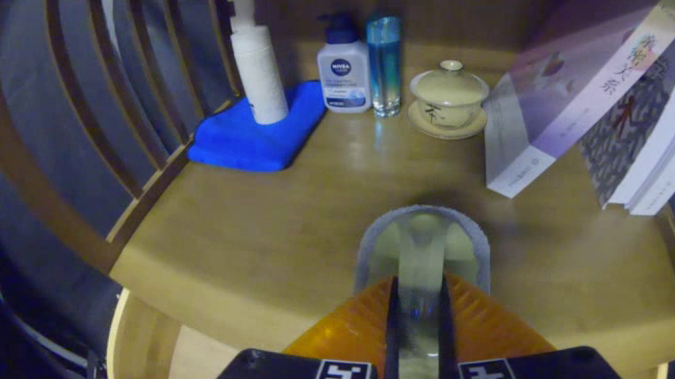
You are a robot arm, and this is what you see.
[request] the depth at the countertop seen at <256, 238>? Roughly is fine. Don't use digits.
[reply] two hundred sixty-six millimetres
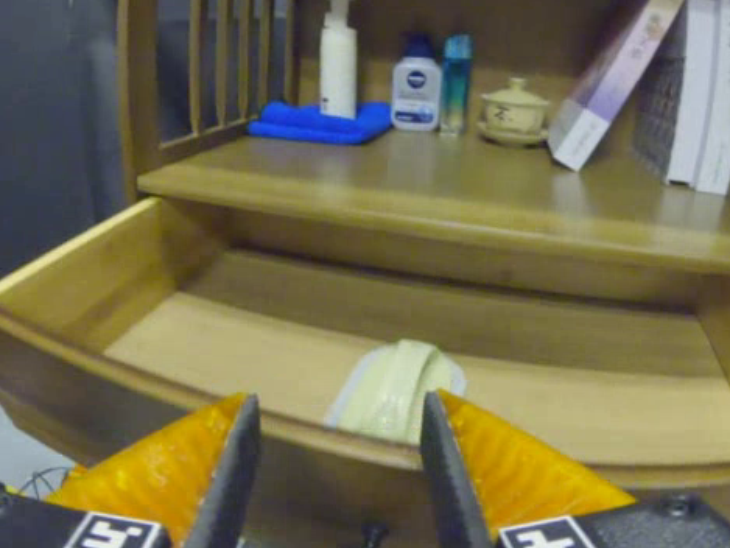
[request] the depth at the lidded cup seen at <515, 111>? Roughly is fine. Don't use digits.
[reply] five hundred seventeen millimetres
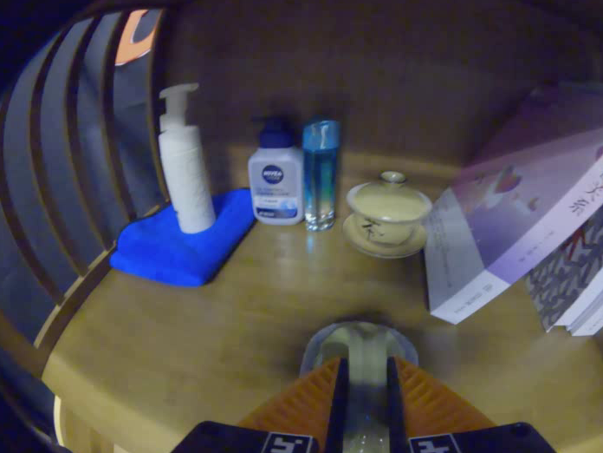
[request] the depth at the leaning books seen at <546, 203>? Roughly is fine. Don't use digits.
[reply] one hundred twenty-three millimetres
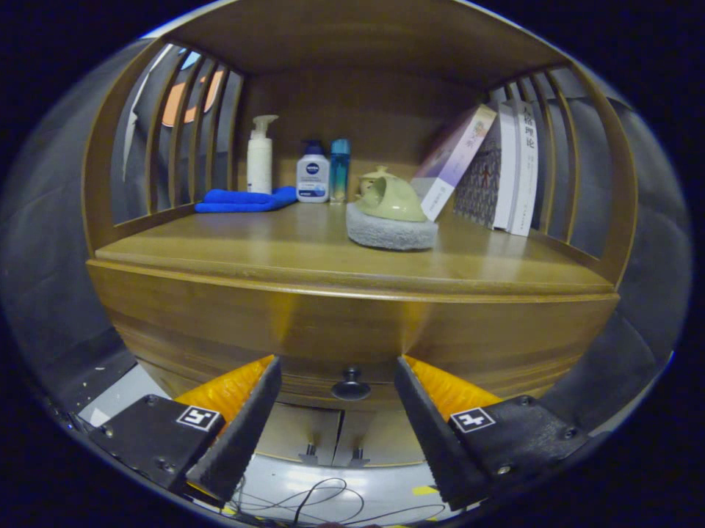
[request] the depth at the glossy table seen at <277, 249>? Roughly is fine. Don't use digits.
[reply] one hundred sixty-one millimetres
